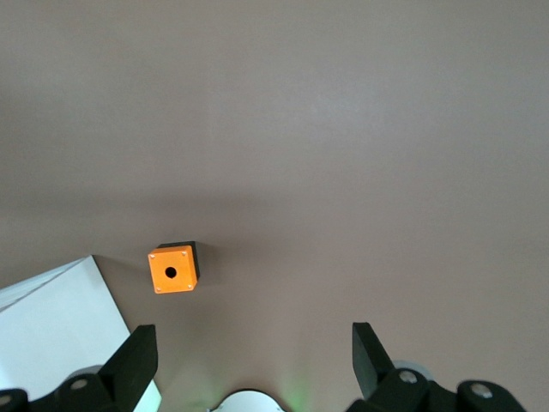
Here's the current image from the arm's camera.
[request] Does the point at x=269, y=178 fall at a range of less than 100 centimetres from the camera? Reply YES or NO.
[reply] YES.
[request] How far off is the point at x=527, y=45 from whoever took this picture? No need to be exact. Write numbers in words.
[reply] Fifty-eight centimetres.
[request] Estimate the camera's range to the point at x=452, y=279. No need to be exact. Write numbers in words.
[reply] Sixty-seven centimetres.
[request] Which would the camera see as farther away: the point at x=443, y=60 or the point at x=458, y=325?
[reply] The point at x=458, y=325.
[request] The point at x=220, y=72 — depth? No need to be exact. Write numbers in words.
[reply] Fifty-nine centimetres.
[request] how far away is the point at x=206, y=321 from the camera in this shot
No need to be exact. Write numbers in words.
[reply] Sixty-nine centimetres.
